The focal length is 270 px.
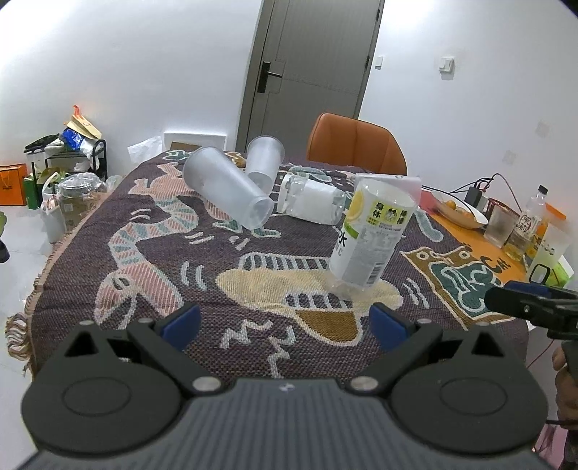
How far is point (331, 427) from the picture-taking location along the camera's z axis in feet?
0.148

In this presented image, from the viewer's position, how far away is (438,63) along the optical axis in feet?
3.383

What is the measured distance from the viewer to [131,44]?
1.217 m

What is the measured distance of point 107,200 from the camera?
14.71 inches

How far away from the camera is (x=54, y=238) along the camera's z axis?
1.170 meters

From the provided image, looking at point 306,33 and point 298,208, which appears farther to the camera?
point 306,33

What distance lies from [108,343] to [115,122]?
6.698 feet

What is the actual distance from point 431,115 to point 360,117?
30.76 inches

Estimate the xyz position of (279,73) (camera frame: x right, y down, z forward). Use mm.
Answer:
(-44, -1169, 1601)

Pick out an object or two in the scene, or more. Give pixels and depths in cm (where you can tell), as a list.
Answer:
- clear labelled cup [372,235]
- patterned cloth [152,260]: 27.9 cm

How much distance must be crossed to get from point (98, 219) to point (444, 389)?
16.29 inches

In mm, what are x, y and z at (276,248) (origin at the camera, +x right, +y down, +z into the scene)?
(-12, 9, 357)

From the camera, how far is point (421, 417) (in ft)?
0.142

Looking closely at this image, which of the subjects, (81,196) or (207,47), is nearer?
(81,196)

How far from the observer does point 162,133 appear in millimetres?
1653

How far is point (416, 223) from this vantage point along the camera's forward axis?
0.526 metres

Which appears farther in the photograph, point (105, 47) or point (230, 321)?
point (105, 47)

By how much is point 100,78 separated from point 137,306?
1.973 meters
